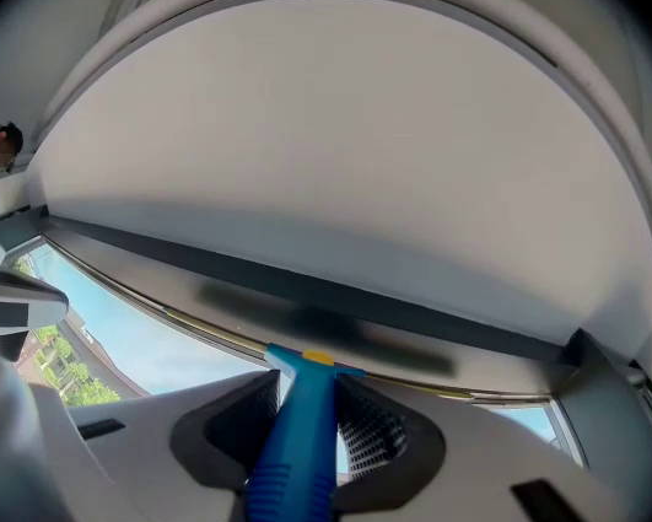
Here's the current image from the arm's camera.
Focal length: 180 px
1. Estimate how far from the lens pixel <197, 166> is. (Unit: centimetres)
approximately 16.0 cm
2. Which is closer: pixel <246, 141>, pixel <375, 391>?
pixel <375, 391>
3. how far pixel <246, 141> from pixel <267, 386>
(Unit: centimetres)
approximately 18.9 cm
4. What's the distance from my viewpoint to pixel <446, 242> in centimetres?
approximately 15.7 cm
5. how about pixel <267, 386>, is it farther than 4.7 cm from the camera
yes
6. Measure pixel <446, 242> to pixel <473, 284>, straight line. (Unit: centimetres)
approximately 5.9 cm
